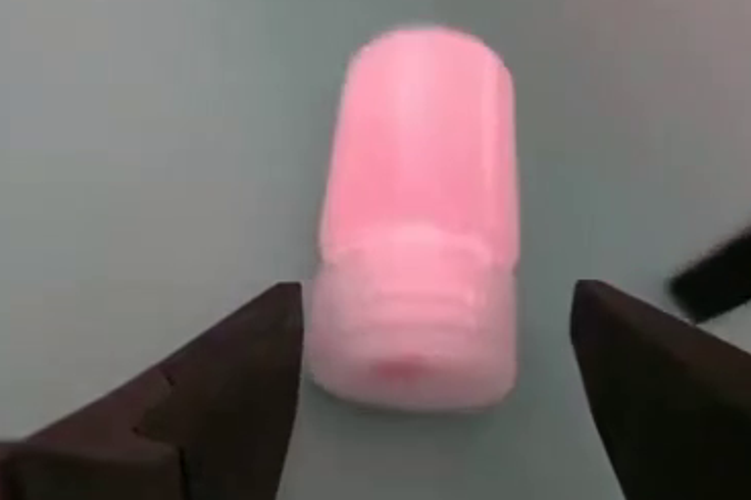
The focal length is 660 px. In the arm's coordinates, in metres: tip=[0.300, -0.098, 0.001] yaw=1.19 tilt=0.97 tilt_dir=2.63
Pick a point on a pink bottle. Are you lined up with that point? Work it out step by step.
Pink bottle: pixel (413, 305)
Spot straight below the gripper: (436, 304)
Gap right in the image ≈ -0.006 m
Gap up in the image ≈ -0.004 m
Image right, in the arm's axes = (cos(yaw), sin(yaw)) = (cos(1.19), sin(1.19)) = (0.372, 0.928)
Image up, in the arm's axes = (-sin(yaw), cos(yaw)) = (-0.928, 0.372)
Move = gap right × image right + gap up × image up = -0.006 × (0.372, 0.928) + (-0.004) × (-0.928, 0.372) = (0.001, -0.007) m
Target = tip + move = (0.300, -0.098) + (0.001, -0.007) = (0.301, -0.105) m
Distance to move = √(0.001² + (-0.007)²) = 0.007 m
Lined up (within 0.02 m)? 0.007 < 0.02, so yes
